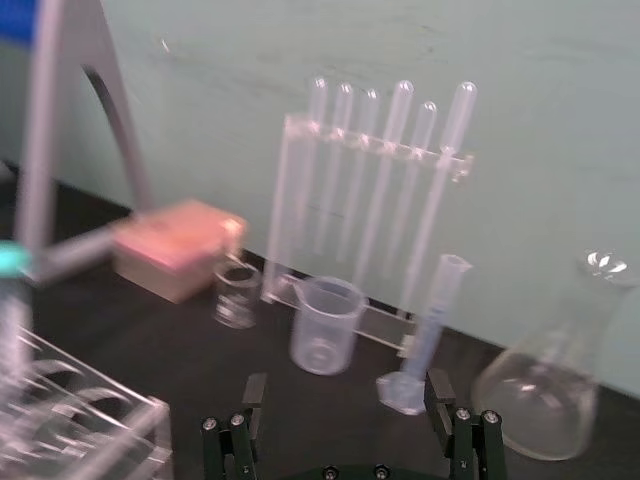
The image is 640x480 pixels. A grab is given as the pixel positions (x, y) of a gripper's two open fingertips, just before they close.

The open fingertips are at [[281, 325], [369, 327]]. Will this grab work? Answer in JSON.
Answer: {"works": true}

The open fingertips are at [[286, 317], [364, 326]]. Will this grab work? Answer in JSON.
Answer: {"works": true}

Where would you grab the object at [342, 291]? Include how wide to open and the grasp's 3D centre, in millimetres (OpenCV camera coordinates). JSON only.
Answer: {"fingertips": [[280, 313], [370, 333]], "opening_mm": 79, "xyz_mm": [1, 66, 337]}

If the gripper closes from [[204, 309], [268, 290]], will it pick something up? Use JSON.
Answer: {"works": false, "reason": "blocked"}

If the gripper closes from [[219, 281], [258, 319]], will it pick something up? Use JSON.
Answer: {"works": true}

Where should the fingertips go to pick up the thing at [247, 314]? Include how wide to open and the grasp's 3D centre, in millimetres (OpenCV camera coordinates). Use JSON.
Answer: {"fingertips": [[211, 281], [261, 320]], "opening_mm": 76, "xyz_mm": [-85, 52, 377]}

